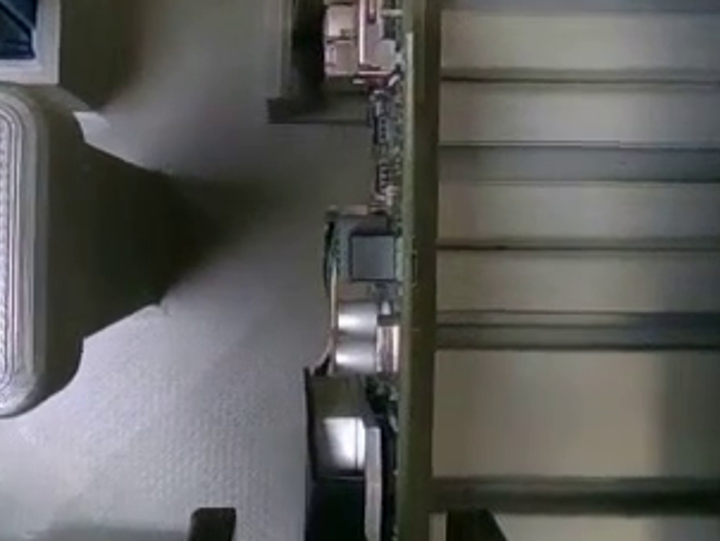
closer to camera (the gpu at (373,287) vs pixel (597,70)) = the gpu at (373,287)
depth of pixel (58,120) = 8.3 centimeters
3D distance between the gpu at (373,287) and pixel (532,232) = 8.8 centimeters
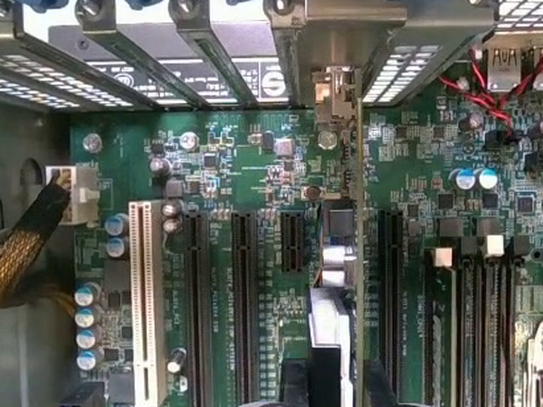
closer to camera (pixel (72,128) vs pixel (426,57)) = pixel (426,57)
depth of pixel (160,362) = 21.7 centimeters
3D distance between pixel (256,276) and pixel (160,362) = 5.3 centimeters
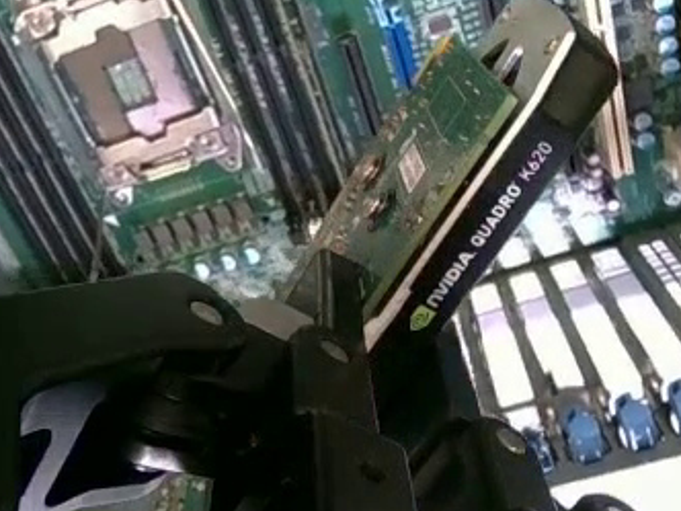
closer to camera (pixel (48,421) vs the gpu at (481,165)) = pixel (48,421)
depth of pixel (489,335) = 36.3 centimeters
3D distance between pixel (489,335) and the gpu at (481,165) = 24.1 centimeters
